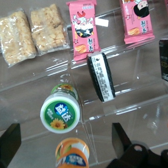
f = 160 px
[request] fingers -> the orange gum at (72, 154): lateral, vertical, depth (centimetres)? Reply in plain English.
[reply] 0.3 cm right, 6.0 cm down and 3.9 cm forward.
